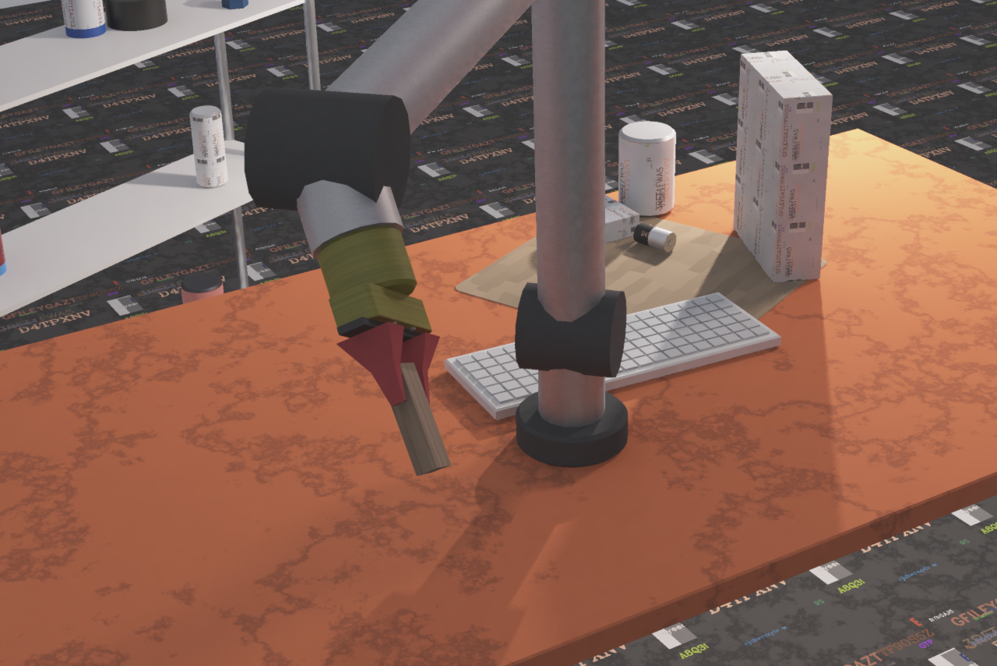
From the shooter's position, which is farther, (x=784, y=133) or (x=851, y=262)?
(x=851, y=262)

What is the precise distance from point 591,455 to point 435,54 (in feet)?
1.84

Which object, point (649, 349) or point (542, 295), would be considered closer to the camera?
point (542, 295)

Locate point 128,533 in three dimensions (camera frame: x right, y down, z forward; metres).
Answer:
(-0.353, 0.190, 1.654)

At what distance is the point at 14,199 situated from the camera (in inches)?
180.29

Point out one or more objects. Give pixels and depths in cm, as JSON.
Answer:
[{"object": "can", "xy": [646, 168], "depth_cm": 225.6}, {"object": "battery", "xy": [654, 237], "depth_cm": 218.8}]

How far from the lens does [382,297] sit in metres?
1.18

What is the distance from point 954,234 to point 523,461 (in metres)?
0.78

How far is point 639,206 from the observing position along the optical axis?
7.487 feet

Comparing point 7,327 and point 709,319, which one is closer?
point 709,319

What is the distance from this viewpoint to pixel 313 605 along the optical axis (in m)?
1.54

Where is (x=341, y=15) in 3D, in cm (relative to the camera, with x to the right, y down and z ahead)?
(-54.1, -109.2, 598.2)

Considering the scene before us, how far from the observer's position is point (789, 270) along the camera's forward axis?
2.10 m

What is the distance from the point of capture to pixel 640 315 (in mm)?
2000

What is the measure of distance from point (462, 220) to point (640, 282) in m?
2.30

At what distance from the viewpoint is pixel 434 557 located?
5.269ft

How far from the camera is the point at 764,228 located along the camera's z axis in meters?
2.12

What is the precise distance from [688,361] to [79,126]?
351.7 centimetres
